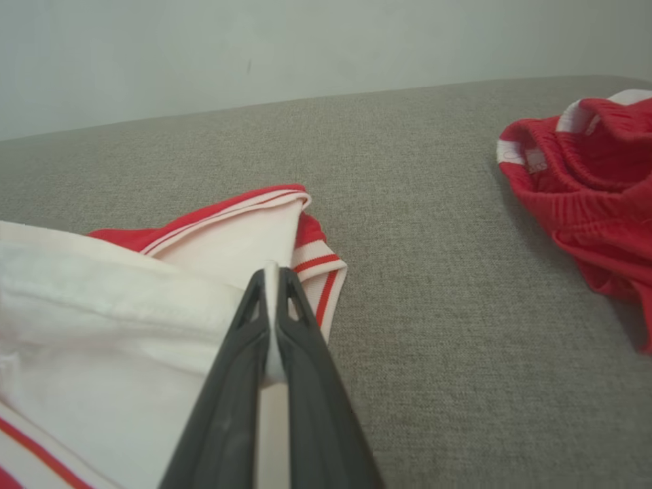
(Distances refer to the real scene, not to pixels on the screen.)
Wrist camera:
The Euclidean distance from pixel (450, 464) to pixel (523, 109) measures 27.7 centimetres.
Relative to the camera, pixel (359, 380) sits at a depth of 12.6 centimetres.
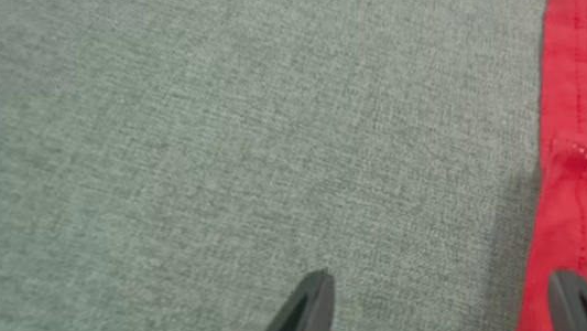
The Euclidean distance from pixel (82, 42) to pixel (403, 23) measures 9.6 centimetres.
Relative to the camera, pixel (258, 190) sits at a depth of 13.7 centimetres.
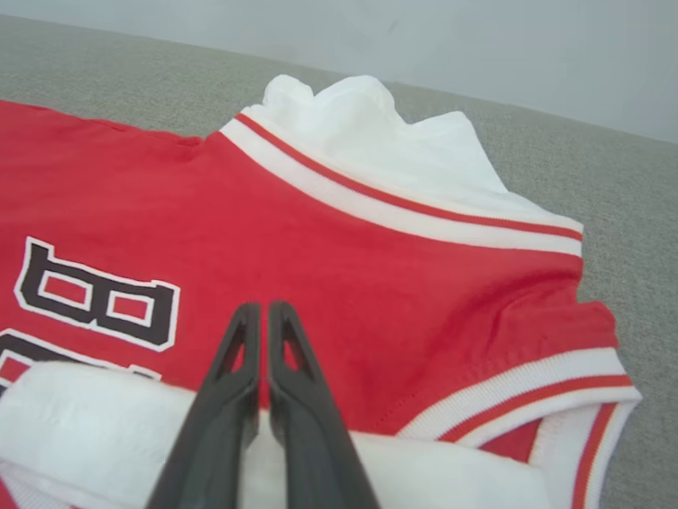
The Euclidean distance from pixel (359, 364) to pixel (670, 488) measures 9.5 centimetres.
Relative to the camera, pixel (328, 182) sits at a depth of 17.8 centimetres.
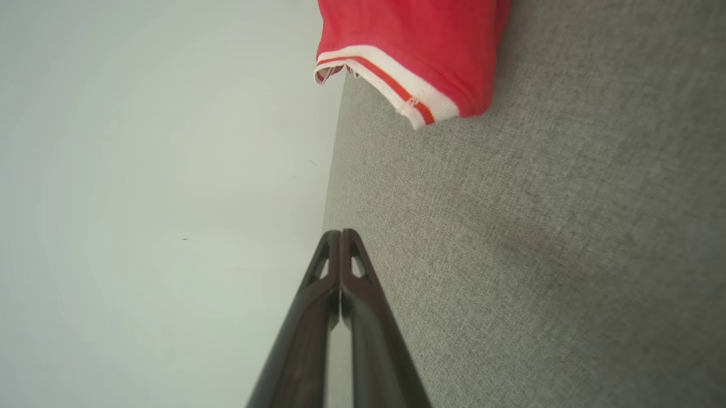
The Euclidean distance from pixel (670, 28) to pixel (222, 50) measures 54.3 centimetres.
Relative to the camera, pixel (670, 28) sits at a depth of 10.6 centimetres.
